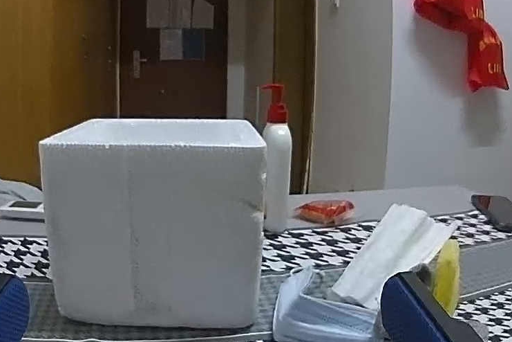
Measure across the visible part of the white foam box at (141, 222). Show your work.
Real span ~ 17.2 cm
Opposite edges: (46, 222), (262, 224)
Span in pixels = sqrt((262 - 46)**2 + (224 - 222)**2) = 216 px
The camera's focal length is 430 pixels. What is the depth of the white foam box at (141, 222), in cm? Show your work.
Distance = focal length * real span / span in pixels = 430 * 17.2 / 216 = 34.2 cm
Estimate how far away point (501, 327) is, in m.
0.300
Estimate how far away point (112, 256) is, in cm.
32.8
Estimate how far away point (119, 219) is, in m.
0.321
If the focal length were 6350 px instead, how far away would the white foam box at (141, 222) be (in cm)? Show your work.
Distance = focal length * real span / span in pixels = 6350 * 17.2 / 216 = 505.6 cm
